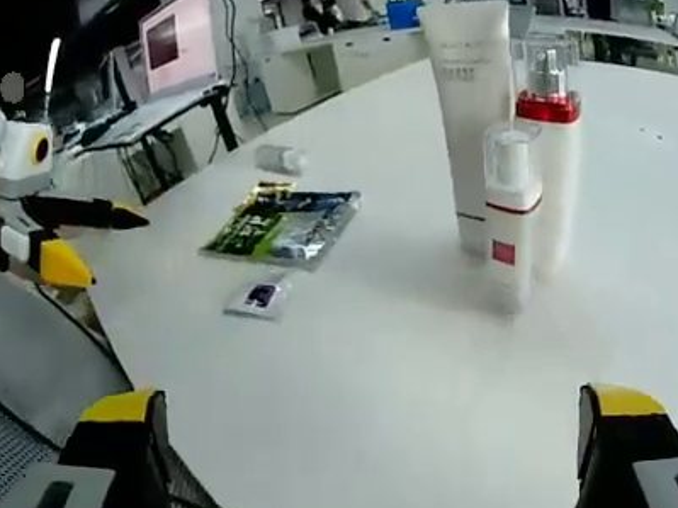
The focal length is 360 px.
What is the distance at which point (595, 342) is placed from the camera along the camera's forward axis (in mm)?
179

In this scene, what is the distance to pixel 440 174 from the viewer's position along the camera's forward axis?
0.392 m

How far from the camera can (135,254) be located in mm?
442

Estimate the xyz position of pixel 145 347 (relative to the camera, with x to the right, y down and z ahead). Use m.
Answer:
(-0.178, 0.086, 0.287)

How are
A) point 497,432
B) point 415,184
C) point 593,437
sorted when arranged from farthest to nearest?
point 415,184 > point 497,432 > point 593,437

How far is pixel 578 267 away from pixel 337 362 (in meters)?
0.192

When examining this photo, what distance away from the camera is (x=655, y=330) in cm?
16.4

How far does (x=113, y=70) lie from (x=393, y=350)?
58.69 inches

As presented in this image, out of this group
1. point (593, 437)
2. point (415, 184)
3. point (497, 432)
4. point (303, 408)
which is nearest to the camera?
point (593, 437)

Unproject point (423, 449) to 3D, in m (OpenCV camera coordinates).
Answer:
(0.043, 0.105, 0.168)

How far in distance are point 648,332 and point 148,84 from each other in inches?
43.69

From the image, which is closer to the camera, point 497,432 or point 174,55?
point 497,432

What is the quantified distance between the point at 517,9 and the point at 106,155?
2423 mm

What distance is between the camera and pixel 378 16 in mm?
4026

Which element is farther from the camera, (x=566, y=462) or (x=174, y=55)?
(x=174, y=55)

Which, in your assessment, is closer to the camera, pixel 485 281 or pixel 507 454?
pixel 507 454

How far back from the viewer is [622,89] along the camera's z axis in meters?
0.515

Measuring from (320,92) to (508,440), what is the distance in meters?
4.161

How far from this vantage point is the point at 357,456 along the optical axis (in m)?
0.175

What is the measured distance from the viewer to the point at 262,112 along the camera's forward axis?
3942 millimetres

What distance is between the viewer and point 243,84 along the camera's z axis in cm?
384.7

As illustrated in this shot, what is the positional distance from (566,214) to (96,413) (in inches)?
10.10

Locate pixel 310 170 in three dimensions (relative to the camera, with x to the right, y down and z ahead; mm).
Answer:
(-41, -116, 494)
